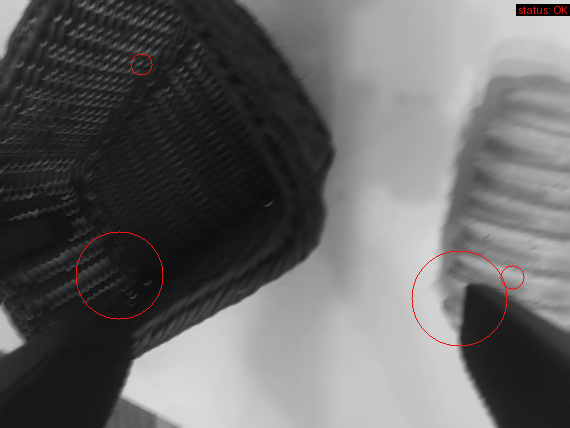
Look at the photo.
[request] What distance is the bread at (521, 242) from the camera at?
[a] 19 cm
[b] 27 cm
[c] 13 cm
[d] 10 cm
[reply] b
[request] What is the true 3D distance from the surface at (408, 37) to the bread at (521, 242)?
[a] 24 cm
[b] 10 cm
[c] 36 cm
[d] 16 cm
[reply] d
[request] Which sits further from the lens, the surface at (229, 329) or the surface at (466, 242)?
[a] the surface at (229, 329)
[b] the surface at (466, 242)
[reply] a
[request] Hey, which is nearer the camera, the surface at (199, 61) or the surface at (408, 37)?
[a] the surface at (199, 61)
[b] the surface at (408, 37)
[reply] b
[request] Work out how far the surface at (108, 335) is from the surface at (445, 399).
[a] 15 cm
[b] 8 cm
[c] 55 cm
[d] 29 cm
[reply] d
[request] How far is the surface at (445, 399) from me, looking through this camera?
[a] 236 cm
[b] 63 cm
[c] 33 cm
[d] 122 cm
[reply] c
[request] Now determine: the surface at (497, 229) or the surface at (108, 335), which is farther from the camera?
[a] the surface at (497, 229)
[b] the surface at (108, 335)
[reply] a
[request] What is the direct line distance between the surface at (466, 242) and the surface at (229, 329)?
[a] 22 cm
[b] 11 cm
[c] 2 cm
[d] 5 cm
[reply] a
